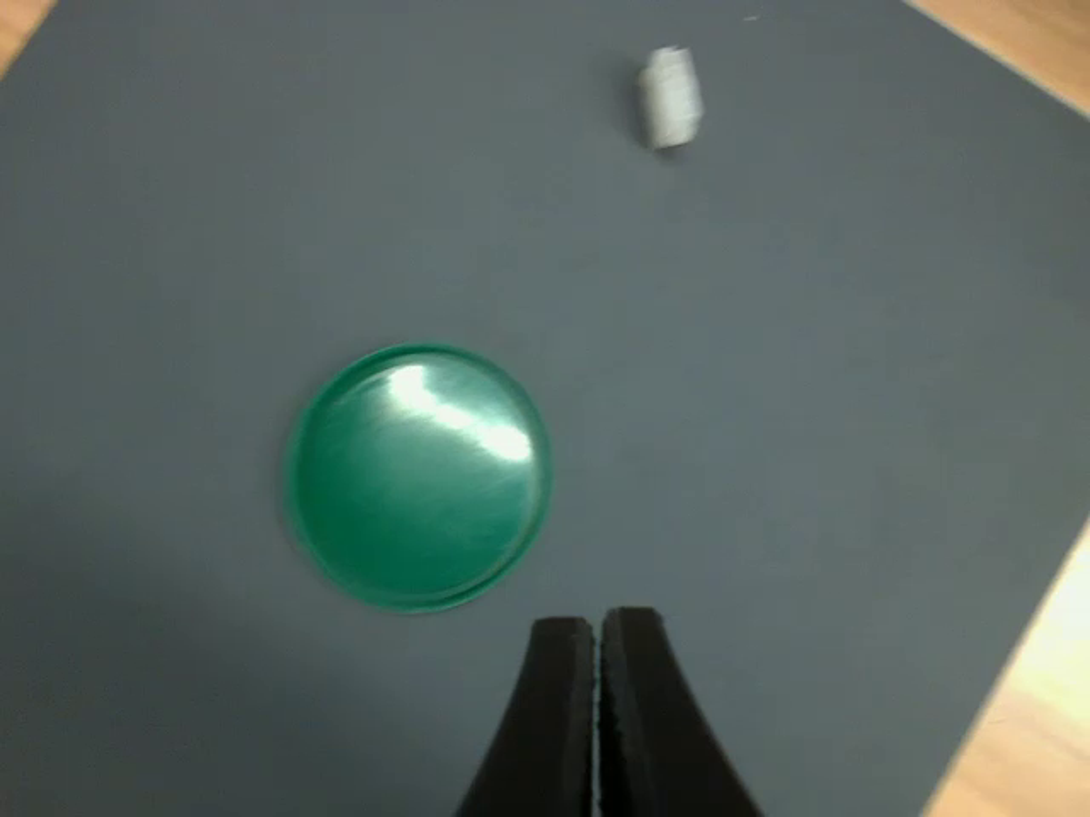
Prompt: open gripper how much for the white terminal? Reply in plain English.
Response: Roughly 21 mm.

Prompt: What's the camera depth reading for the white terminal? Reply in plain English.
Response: It's 345 mm away.

